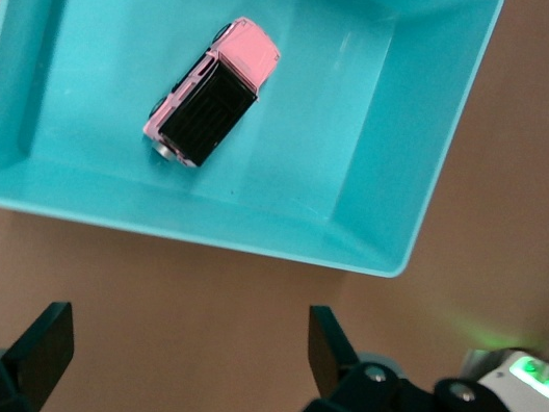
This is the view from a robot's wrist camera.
From the image, the width of the pink jeep toy is estimated at 5.4 cm.
The longest side of the pink jeep toy is approximately 12.8 cm.
Of the turquoise bin and the pink jeep toy, the shallower in depth is the turquoise bin.
